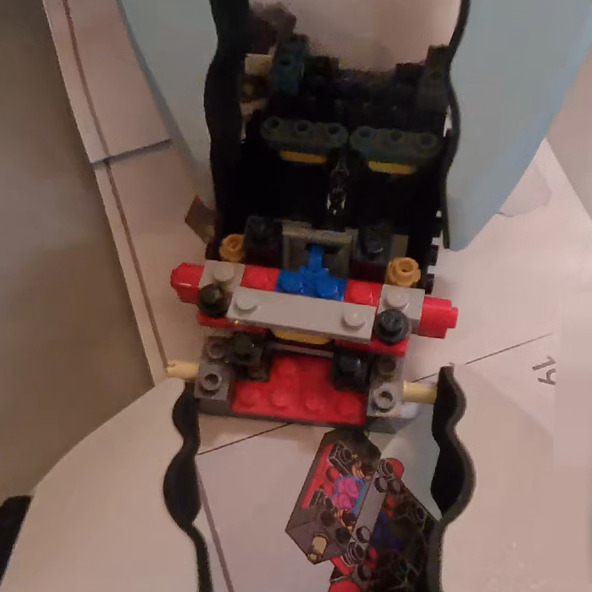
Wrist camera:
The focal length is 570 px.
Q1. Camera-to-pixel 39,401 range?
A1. 15.4 cm

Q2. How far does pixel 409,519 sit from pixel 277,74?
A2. 12.2 cm

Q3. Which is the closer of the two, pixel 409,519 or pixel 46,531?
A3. pixel 46,531

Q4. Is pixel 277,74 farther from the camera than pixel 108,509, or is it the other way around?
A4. pixel 277,74

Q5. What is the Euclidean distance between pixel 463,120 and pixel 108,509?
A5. 9.8 cm

